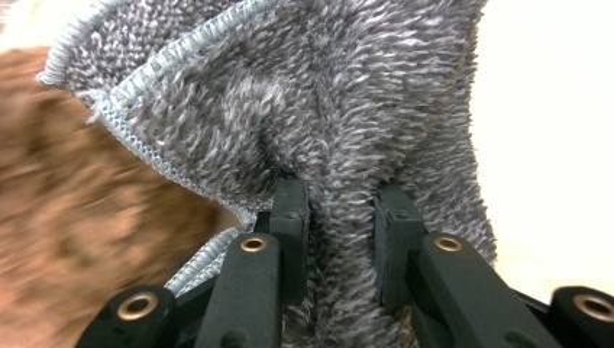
Operator: Where along the depth axis is point column 569, row 96, counting from the camera?
Robot: About 17.5 centimeters.
Operator: Camera-to-point column 465, row 183 range?
Robot: About 10.7 centimeters from the camera.
Operator: Of point column 416, row 93 and point column 575, row 148, which lies nearer to the camera?
Robot: Pretty sure it's point column 416, row 93.
Operator: the camera and point column 312, row 268 more than 5 centimeters apart? Reply YES or NO.
Robot: YES
